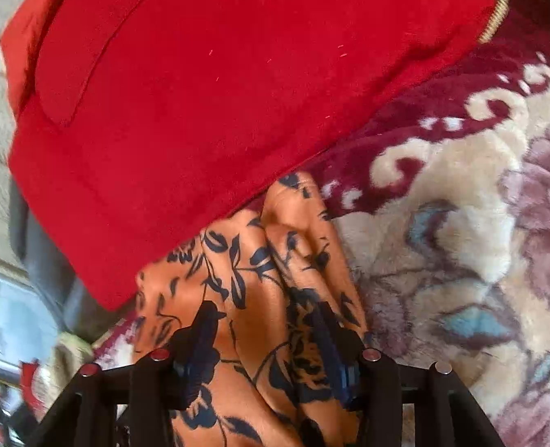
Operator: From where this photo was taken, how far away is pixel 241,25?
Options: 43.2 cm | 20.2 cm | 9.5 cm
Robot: 20.2 cm
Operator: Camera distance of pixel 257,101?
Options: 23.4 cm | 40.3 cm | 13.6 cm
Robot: 23.4 cm
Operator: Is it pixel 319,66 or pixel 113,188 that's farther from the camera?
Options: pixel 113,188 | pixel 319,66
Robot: pixel 113,188
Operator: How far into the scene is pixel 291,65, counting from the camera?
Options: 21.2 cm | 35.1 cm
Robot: 21.2 cm
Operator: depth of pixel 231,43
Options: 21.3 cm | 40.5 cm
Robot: 21.3 cm
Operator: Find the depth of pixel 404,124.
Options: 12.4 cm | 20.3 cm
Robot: 20.3 cm
